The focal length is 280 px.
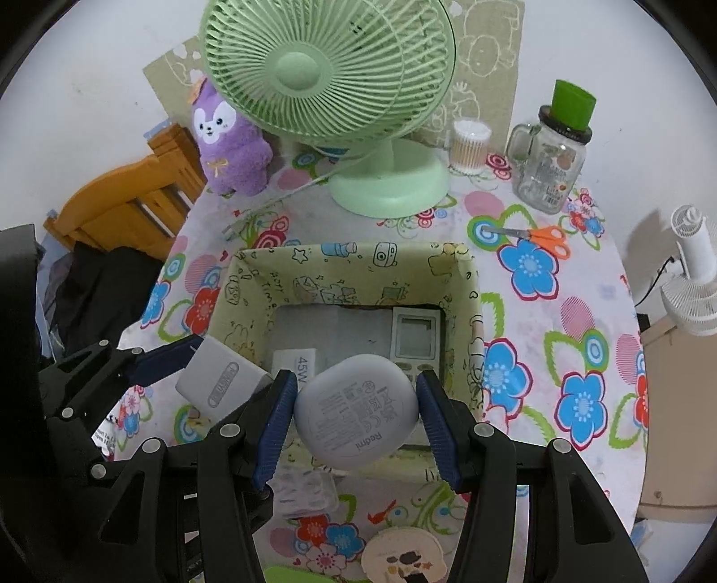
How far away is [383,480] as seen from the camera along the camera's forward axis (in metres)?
0.213

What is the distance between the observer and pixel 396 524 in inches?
7.57

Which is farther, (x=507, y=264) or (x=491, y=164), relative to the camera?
(x=491, y=164)

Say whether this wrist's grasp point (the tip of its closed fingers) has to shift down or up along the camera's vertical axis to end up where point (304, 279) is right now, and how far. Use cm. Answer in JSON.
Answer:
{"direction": "up", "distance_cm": 6.0}

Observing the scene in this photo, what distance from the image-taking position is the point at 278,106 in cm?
17.8

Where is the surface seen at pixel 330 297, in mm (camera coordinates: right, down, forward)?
(-24, -9, 254)

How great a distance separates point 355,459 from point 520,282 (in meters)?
0.269

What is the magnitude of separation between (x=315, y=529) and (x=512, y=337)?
27.3 cm

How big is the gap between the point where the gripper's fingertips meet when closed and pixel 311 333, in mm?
154

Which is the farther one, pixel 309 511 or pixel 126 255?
pixel 126 255

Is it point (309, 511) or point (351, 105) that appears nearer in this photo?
point (351, 105)

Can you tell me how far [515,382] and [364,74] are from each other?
0.291 meters

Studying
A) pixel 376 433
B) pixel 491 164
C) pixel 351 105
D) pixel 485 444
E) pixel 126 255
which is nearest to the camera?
pixel 485 444

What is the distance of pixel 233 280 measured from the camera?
0.214 metres

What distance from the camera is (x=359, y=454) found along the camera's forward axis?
3.94 inches

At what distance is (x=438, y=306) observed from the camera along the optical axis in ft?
0.828

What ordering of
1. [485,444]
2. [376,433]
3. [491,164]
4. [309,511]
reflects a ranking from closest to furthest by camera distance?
[485,444] < [376,433] < [309,511] < [491,164]

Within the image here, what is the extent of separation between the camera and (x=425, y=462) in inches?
5.67

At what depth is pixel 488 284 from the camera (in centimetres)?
27.7

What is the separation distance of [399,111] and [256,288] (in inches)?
7.83

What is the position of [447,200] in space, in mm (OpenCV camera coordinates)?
(122, -142, 336)

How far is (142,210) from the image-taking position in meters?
0.569

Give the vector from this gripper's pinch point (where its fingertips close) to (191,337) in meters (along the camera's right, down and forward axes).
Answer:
(-0.106, -0.017, 0.023)

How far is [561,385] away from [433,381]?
0.216 meters

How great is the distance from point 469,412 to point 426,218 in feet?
0.942

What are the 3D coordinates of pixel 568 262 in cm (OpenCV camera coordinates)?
(26.9, -5.6, 27.1)

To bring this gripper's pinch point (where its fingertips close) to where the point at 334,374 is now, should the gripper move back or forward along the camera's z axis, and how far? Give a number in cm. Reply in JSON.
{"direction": "back", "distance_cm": 1.8}
